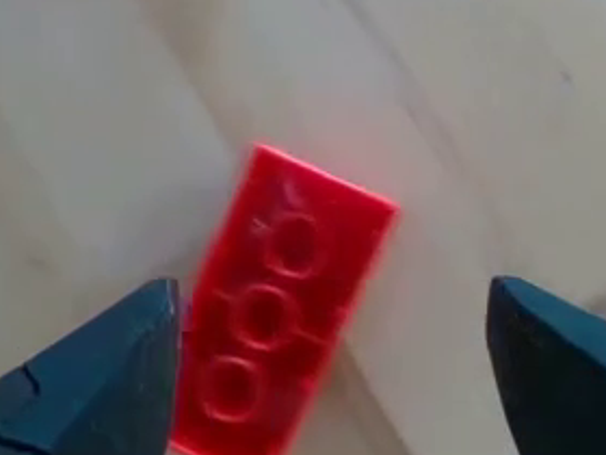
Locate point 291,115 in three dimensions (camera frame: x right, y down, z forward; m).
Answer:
(-0.003, -0.026, 0.161)

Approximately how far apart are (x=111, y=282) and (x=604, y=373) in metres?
0.119

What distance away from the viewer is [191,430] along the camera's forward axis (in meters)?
0.145

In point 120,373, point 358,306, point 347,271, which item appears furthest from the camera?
point 358,306

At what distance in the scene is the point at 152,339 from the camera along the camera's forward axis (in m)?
0.086

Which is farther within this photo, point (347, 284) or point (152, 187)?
point (152, 187)

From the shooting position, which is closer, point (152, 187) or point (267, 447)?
point (267, 447)

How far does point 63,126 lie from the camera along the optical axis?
16.6 centimetres

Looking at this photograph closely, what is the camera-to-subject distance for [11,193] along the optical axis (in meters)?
0.168

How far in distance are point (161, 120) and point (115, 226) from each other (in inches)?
1.08

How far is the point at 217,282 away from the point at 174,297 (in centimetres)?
4.5

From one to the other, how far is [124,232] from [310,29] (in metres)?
0.065

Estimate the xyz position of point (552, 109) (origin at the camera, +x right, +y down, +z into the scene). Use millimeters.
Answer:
(55, -26, 156)

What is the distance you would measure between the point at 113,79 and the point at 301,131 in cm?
4.7

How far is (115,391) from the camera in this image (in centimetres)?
7.4

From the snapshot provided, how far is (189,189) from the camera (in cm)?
16.4

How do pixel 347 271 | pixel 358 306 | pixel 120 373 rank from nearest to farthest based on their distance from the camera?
pixel 120 373 < pixel 347 271 < pixel 358 306

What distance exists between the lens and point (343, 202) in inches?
5.51

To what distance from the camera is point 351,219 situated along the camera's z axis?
0.460 ft

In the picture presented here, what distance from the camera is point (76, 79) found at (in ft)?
0.544

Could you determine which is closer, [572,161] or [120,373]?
[120,373]

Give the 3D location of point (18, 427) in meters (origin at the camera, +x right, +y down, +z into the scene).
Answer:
(-0.025, 0.018, 0.062)

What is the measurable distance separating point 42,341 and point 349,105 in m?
0.092
